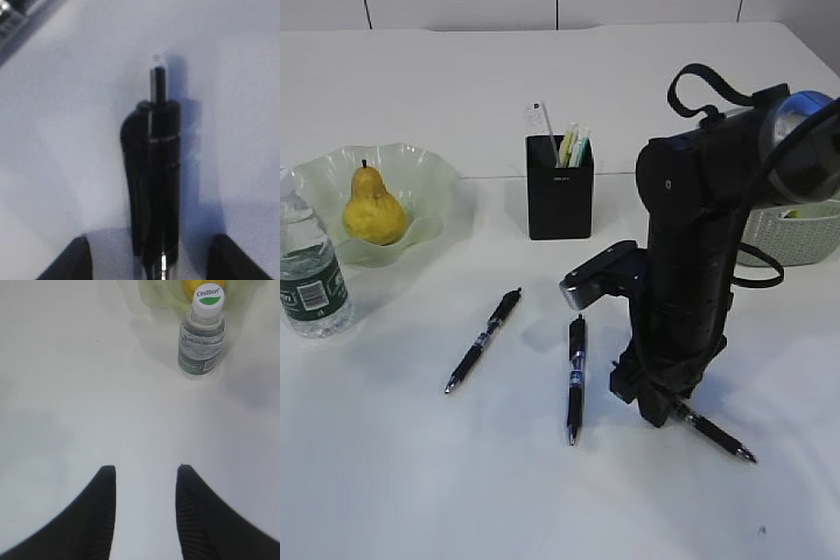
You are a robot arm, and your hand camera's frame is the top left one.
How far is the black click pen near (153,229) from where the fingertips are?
18 mm
